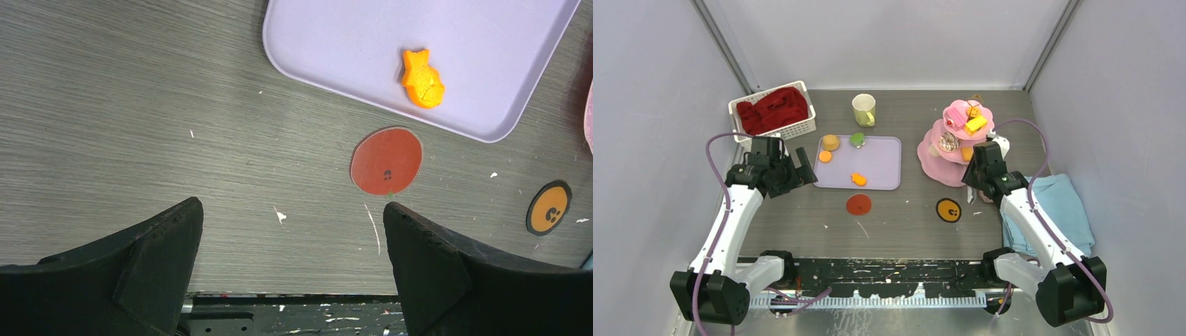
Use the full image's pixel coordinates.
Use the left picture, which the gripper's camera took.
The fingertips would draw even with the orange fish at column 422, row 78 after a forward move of 167 millimeters.
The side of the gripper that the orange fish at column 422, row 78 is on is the right.
